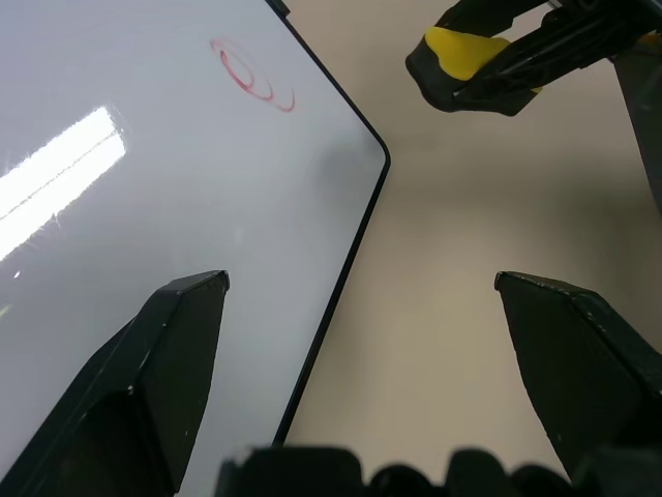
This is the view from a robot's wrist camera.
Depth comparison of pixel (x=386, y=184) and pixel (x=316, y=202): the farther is pixel (x=386, y=184).
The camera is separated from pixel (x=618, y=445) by 2.5 in.
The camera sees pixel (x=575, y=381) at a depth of 2.8 in.
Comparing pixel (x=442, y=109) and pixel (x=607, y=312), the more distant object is pixel (x=442, y=109).
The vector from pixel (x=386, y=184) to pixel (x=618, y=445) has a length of 8.1 in.
